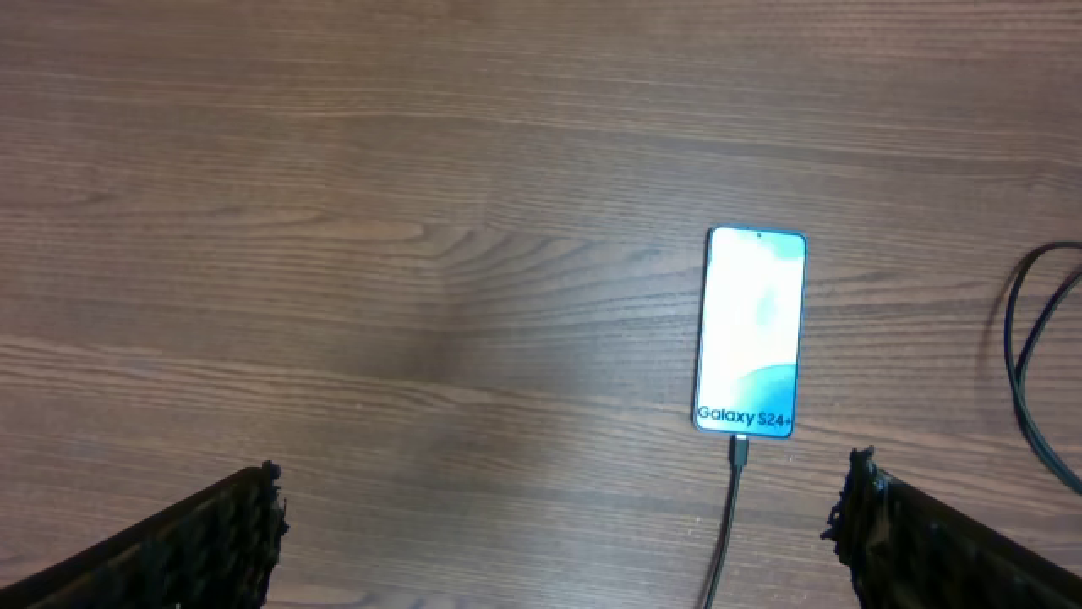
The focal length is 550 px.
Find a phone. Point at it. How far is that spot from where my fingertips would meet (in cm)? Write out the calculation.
Where the fingertips would meet: at (537, 500), depth: about 9.5 cm
Phone: at (756, 256), depth: about 42.2 cm
Ahead = object depth - fingertip depth = 42.2 - 9.5 = 32.7 cm
Right of the fingertips: about 16.6 cm
Down from the fingertips: about -7.2 cm
Straight-line distance = sqrt(ahead^2 + right^2 + down^2) = sqrt(32.7^2 + 16.6^2 + (-7.2)^2) = 37.4 cm
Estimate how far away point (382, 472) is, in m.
0.422
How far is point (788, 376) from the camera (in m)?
0.415
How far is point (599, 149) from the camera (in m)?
0.439
